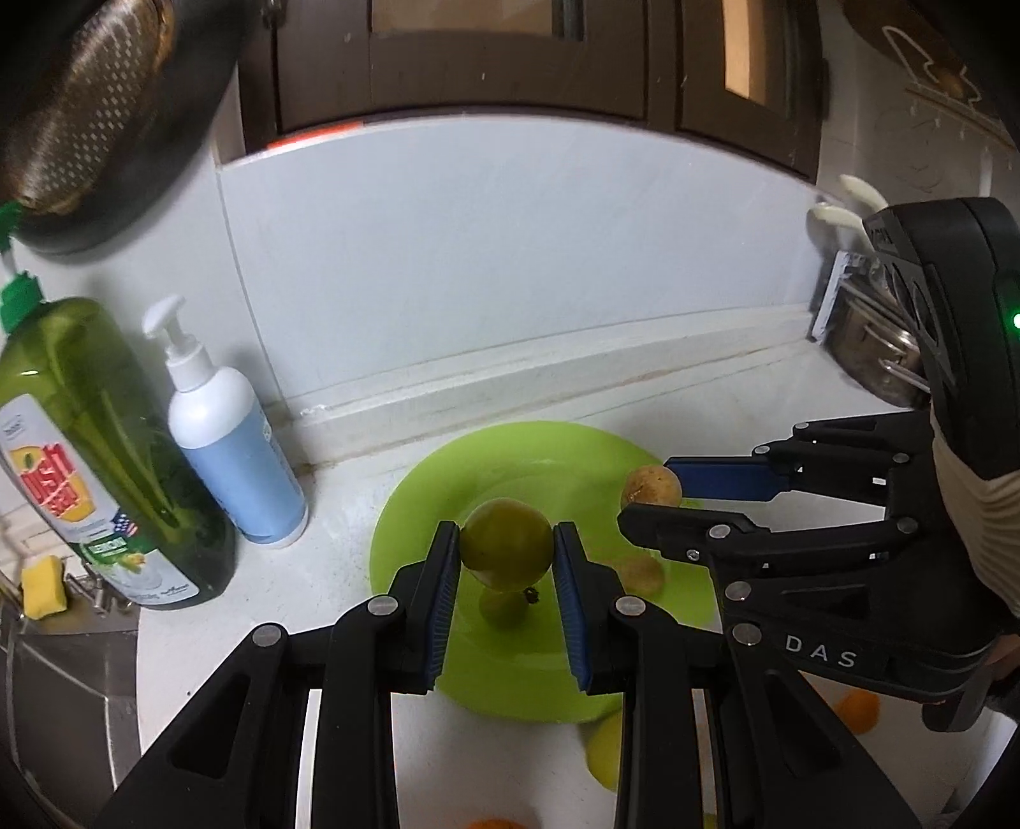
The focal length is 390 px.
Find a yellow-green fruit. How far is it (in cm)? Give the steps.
Position in the image: (504, 539)
Edge pixels: (474, 510), (541, 577)
Span in the image = √((541 − 474)² + (577 − 510)²) = 95 px
True span ≈ 2.9 cm
Distance from the camera = focal length × true span ÷ span in the image = 390 × 2.9 ÷ 95 = 11.9 cm
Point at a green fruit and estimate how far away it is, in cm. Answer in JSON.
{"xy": [504, 611], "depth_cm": 19.6}
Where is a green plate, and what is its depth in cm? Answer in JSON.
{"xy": [568, 470], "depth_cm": 29.2}
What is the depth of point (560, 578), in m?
0.10
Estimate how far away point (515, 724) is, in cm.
16.7
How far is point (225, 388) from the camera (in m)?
0.18
